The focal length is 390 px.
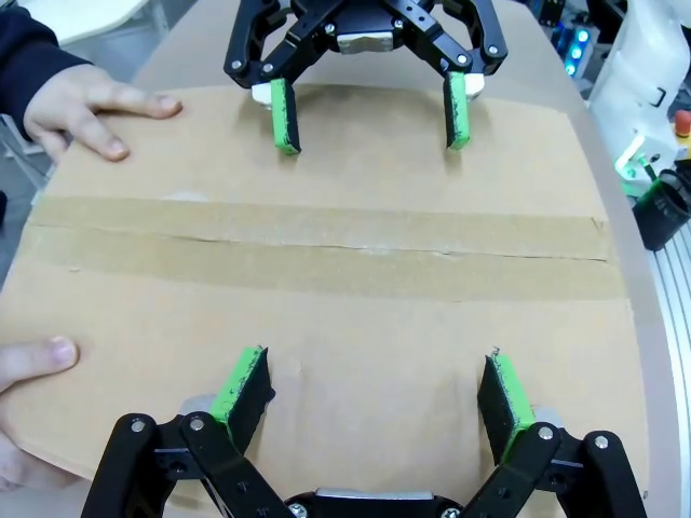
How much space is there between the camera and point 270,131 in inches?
8.81

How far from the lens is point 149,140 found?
223 millimetres

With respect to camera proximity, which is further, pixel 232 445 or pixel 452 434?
pixel 452 434

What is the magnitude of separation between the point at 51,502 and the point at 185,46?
56.2 centimetres

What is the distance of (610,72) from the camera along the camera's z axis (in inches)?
17.75

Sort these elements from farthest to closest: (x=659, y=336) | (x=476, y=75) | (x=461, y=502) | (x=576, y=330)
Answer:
(x=659, y=336), (x=476, y=75), (x=576, y=330), (x=461, y=502)

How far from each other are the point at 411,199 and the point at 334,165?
4.6 centimetres

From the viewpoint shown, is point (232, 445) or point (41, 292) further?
point (41, 292)

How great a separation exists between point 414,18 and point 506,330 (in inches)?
6.47

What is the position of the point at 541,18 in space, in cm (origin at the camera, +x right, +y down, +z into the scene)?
(77.5, -97.4, 119.5)

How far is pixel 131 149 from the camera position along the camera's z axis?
21.9 cm

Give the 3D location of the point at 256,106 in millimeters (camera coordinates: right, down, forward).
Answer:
(-58, -103, 236)

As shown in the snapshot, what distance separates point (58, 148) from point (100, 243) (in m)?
0.118

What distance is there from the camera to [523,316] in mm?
162

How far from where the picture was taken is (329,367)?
6.05 inches

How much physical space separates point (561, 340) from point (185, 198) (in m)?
0.202

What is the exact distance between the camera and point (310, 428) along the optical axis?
0.141 metres

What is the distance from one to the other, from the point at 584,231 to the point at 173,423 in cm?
20.7

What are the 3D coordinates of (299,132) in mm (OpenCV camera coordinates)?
(-27, -79, 223)

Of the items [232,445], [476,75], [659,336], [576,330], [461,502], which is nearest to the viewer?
[232,445]

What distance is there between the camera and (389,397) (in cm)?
14.7

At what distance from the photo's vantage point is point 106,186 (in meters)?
0.205
